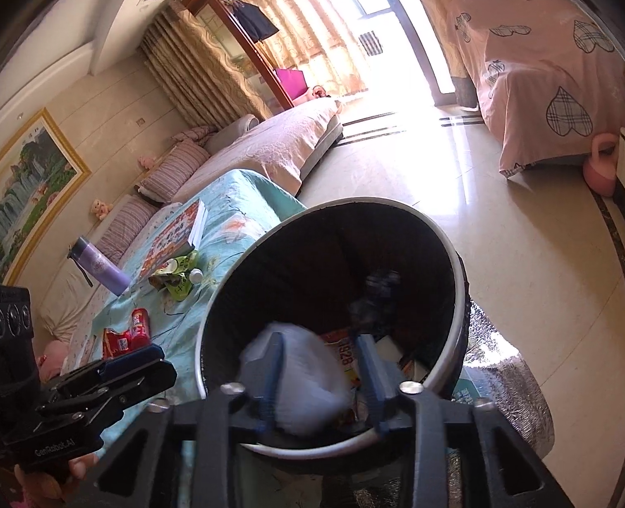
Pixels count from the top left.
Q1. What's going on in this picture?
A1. A black gripper is over an open bin with some rubbish in it, beside a couch with a bottle, a book and other small items on a blue cover, in a room with a shiny tiled floor and patterned curtains.

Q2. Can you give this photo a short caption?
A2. A gripper drops a pale item into a bin in a bright living room.

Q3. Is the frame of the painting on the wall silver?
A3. No, the painting's frame is gold.

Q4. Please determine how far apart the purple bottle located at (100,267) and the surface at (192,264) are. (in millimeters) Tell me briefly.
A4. Approximately 387mm.

